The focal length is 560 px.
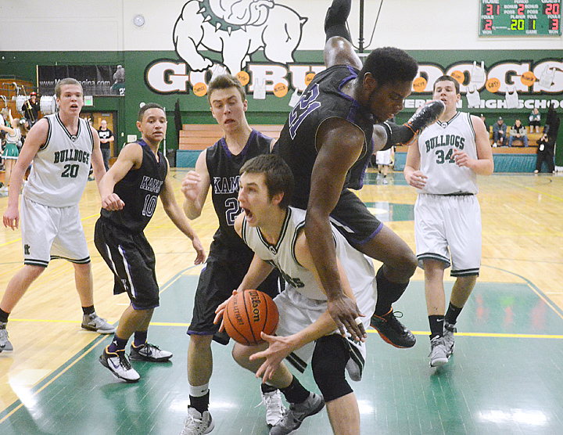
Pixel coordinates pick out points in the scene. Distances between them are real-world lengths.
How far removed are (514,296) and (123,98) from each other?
71.8ft

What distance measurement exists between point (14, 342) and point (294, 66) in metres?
21.0

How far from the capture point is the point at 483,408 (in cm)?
313

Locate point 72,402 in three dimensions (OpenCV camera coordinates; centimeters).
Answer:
(-120, 106, 321)

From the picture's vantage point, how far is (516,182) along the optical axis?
17719 mm

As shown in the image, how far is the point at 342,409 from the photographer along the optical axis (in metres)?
2.18

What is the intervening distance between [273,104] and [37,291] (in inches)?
764

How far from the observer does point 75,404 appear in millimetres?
3188

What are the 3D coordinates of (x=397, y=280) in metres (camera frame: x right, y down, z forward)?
(0.64, 0.35, 3.11)

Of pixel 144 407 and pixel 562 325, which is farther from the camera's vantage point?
pixel 562 325

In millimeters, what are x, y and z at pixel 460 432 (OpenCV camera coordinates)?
(920, 1101, 2881)

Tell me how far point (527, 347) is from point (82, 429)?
301 centimetres

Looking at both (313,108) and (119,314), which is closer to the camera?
(313,108)

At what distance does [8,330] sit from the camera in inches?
175

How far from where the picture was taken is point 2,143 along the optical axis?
16781mm

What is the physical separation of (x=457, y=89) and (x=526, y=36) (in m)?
21.8

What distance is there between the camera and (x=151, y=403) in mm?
3225

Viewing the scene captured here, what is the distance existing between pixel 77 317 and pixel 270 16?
2073 centimetres

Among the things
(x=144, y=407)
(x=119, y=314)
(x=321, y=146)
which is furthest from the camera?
(x=119, y=314)

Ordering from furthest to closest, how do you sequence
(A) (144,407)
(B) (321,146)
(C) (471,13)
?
(C) (471,13)
(A) (144,407)
(B) (321,146)

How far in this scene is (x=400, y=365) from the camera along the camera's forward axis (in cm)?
380

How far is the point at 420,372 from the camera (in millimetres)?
3691
